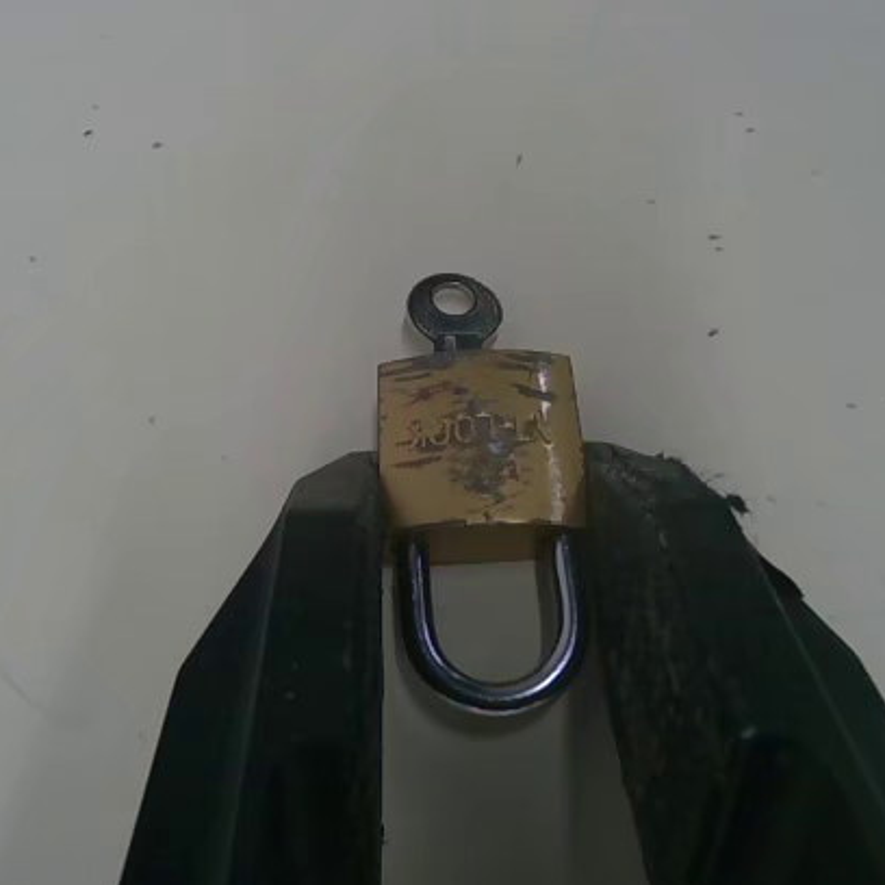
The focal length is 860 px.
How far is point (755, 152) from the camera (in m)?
0.121
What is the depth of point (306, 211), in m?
0.123
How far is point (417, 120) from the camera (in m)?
0.130
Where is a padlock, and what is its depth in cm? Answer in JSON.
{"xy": [482, 454], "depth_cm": 9.3}
